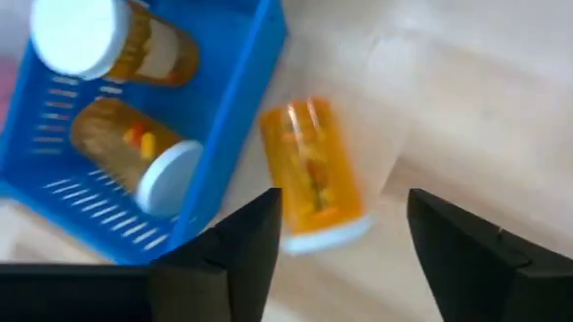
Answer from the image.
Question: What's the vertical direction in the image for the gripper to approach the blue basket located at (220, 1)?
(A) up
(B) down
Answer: A

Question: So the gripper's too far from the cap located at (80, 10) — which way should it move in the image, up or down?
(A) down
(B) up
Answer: B

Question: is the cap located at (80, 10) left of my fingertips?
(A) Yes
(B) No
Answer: A

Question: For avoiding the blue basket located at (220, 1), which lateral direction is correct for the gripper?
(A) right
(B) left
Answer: A

